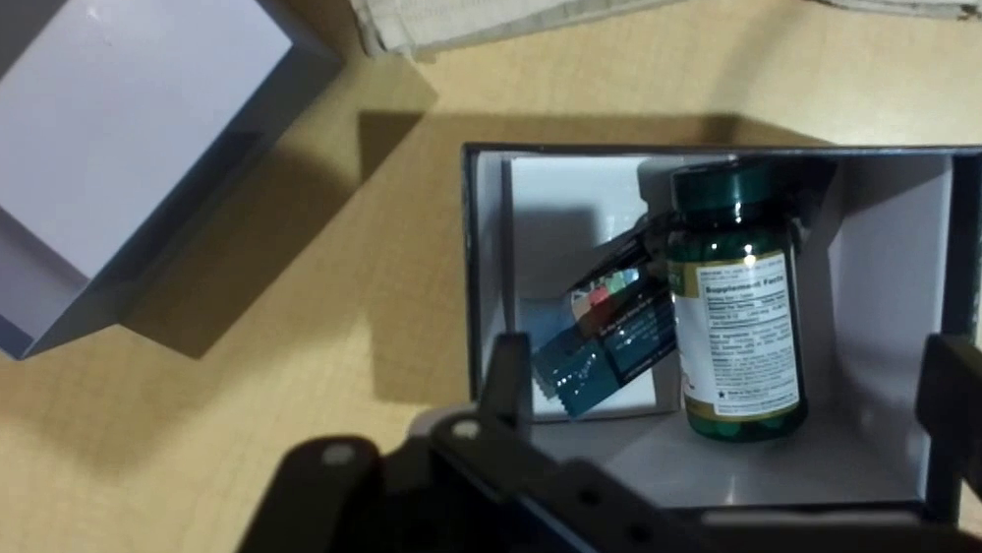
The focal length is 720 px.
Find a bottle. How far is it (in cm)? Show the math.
Location: (728, 252)
Edges: (674, 307), (795, 296)
Span in the image = sqrt((795 - 674)**2 + (307 - 296)**2) = 121 px
Physical span ~ 4.7 cm
Distance = focal length * physical span / span in the image = 720 * 4.7 / 121 = 28.0 cm
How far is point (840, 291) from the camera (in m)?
0.325
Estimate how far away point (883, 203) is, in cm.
28.3
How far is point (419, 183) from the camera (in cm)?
31.5
